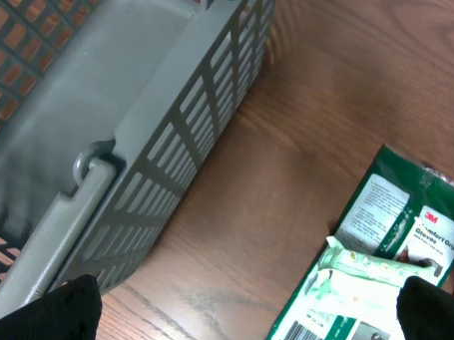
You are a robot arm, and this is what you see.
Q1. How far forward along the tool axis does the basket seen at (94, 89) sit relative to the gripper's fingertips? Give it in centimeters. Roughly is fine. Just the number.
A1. 35

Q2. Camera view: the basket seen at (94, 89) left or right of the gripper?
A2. left

